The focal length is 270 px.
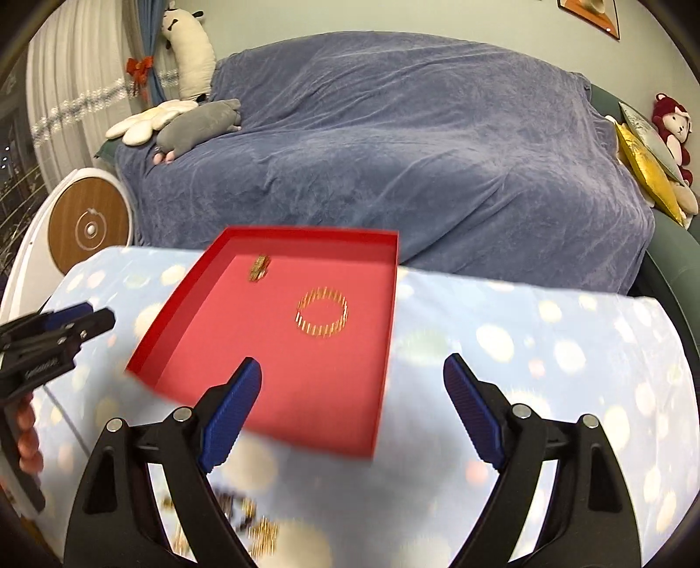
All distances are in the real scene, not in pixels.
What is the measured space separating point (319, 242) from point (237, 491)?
28.9cm

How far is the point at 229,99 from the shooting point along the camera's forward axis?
109.3cm

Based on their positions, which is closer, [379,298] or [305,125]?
[379,298]

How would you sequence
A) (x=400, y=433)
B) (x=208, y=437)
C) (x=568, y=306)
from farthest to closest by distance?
(x=568, y=306), (x=400, y=433), (x=208, y=437)

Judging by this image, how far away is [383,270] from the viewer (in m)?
0.331

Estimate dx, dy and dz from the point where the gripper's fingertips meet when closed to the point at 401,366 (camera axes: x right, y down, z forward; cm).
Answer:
(4.6, 3.9, 10.6)

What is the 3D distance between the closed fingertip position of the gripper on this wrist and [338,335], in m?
0.138

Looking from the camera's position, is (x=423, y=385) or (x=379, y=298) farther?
(x=379, y=298)

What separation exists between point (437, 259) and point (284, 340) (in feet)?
1.908

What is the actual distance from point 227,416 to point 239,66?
166.1 cm

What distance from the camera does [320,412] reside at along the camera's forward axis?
0.209 metres

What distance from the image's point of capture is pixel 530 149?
2.327 ft

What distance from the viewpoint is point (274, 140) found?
0.856m

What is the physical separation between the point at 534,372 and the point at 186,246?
1.176 m

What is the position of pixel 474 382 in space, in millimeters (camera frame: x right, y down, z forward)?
(46, 37, 87)

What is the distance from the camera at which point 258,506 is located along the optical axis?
14.8 cm

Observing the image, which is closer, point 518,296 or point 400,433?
point 400,433

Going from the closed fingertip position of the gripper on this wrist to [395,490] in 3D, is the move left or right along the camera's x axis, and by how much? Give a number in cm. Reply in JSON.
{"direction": "right", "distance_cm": 3.3}

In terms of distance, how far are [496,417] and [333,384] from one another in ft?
0.584

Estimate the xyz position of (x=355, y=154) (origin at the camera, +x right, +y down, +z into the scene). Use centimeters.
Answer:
(1.6, -36.2, 69.7)

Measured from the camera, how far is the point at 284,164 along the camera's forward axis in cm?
73.4

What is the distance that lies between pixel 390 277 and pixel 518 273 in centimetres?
57.4

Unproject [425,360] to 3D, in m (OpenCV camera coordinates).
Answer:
(0.070, 0.072, 0.238)

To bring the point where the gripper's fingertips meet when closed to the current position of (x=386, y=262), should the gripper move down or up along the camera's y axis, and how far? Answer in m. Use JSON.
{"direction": "up", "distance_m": 0.063}

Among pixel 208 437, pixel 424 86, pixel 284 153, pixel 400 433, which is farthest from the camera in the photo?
pixel 424 86

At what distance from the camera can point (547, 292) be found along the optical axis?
0.292 m

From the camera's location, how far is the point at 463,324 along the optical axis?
267 millimetres
